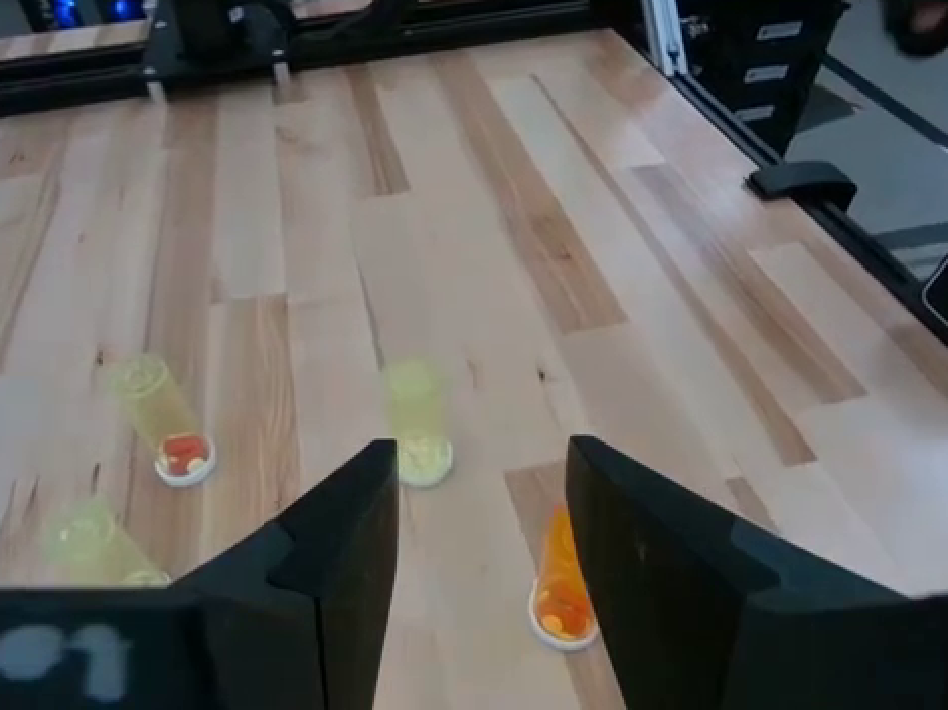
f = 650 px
Projected onto the approach axis, the distance from the fingertips to the small orange translucent pill bottle @ (x=168, y=427) comes to 15.0 centimetres.
The lateral shift required before the jaws line up with the small orange translucent pill bottle @ (x=168, y=427) is 12.0 centimetres to the left.
